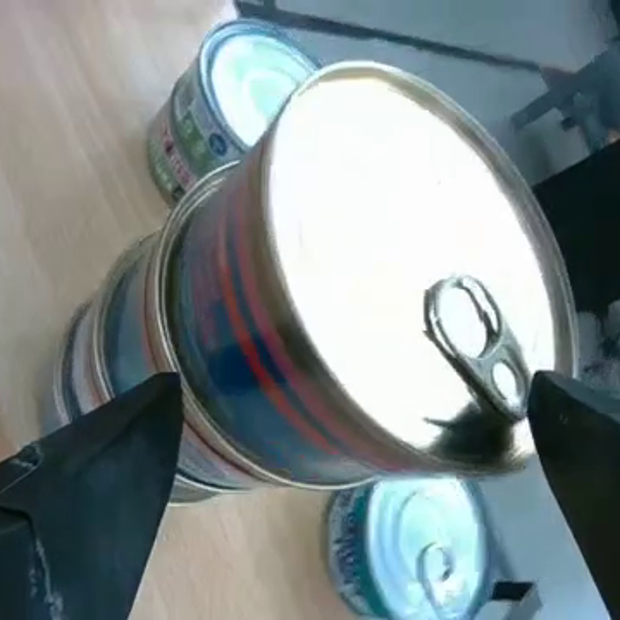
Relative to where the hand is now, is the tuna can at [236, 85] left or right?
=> Left!
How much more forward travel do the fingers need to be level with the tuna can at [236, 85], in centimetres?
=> Around 17 cm to go.
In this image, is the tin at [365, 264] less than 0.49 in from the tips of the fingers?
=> no
